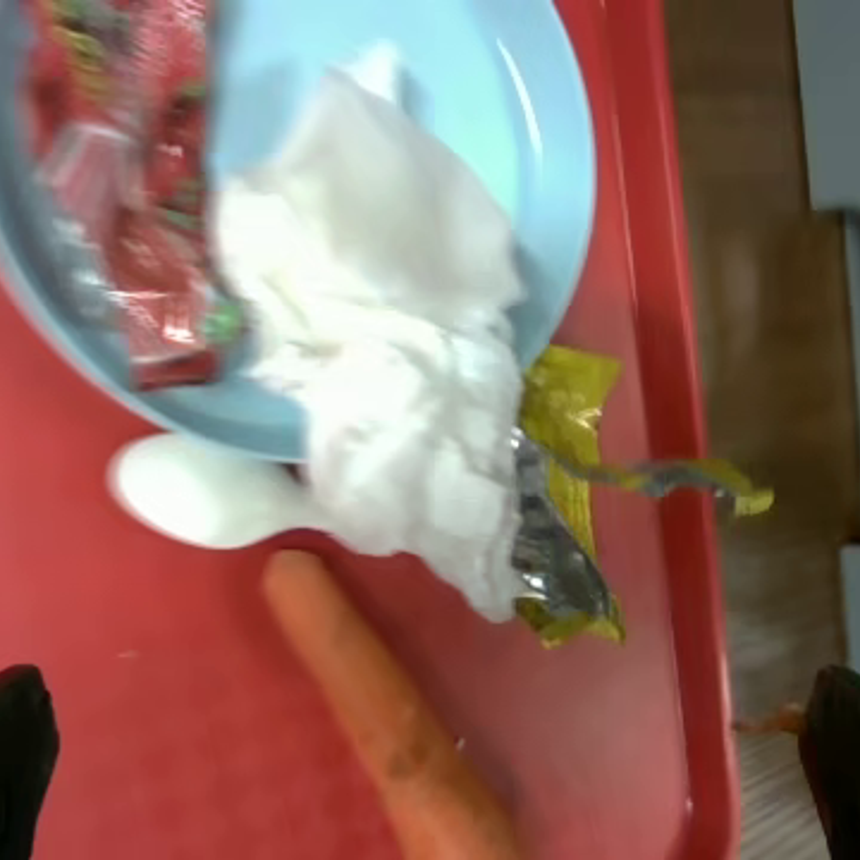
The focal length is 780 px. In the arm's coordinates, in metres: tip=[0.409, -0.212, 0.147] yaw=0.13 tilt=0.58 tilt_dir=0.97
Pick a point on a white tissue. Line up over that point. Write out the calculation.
White tissue: pixel (364, 225)
Spot straight below the gripper: (234, 529)
Gap right in the picture ≈ 0.026 m
Gap up in the picture ≈ 0.082 m
Picture right, in the arm's axes = (cos(yaw), sin(yaw)) = (cos(0.13), sin(0.13)) = (0.992, 0.130)
Picture up, in the arm's axes = (-sin(yaw), cos(yaw)) = (-0.130, 0.992)
Move = gap right * picture right + gap up * picture up = 0.026 * (0.992, 0.130) + 0.082 * (-0.130, 0.992) = (0.015, 0.085) m
Target = tip + move = (0.409, -0.212) + (0.015, 0.085) = (0.424, -0.127) m
Length of the move = sqrt(0.015^2 + 0.085^2) = 0.086 m
Already lined up (within 0.02 m)? 0.086 >= 0.02, so no
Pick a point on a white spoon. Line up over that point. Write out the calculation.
White spoon: pixel (220, 500)
Spot straight below the gripper: (234, 529)
Gap right in the picture ≈ -0.004 m
Gap up in the picture ≈ 0.009 m
Picture right, in the arm's axes = (cos(yaw), sin(yaw)) = (cos(0.13), sin(0.13)) = (0.992, 0.130)
Picture up, in the arm's axes = (-sin(yaw), cos(yaw)) = (-0.130, 0.992)
Move = gap right * picture right + gap up * picture up = -0.004 * (0.992, 0.130) + 0.009 * (-0.130, 0.992) = (-0.005, 0.008) m
Target = tip + move = (0.409, -0.212) + (-0.005, 0.008) = (0.404, -0.204) m
Length of the move = sqrt((-0.005)^2 + 0.008^2) = 0.009 m
Already lined up (within 0.02 m)? 0.009 < 0.02, so yes
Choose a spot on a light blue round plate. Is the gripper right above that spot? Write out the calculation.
Light blue round plate: pixel (495, 82)
Spot straight below the gripper: (234, 529)
Gap right in the picture ≈ 0.087 m
Gap up in the picture ≈ 0.145 m
Picture right, in the arm's axes = (cos(yaw), sin(yaw)) = (cos(0.13), sin(0.13)) = (0.992, 0.130)
Picture up, in the arm's axes = (-sin(yaw), cos(yaw)) = (-0.130, 0.992)
Move = gap right * picture right + gap up * picture up = 0.087 * (0.992, 0.130) + 0.145 * (-0.130, 0.992) = (0.067, 0.155) m
Target = tip + move = (0.409, -0.212) + (0.067, 0.155) = (0.476, -0.057) m
Length of the move = sqrt(0.067^2 + 0.155^2) = 0.169 m
Lined up (within 0.02 m)? 0.169 >= 0.02, so no
